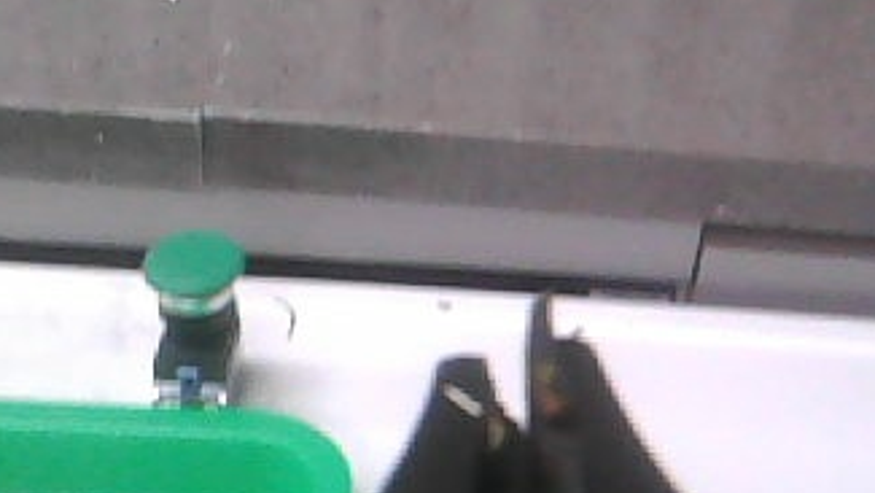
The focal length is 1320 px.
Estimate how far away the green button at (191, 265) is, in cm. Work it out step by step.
True size ~ 3.7 cm
Opposite edges: (144, 265), (243, 265)
Size in the image = 243 - 144 = 99 px
Distance from the camera = focal length * true size / size in the image = 1320 * 3.7 / 99 = 49.3 cm
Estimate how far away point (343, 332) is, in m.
0.593
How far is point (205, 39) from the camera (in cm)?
61.9
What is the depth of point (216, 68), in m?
0.599
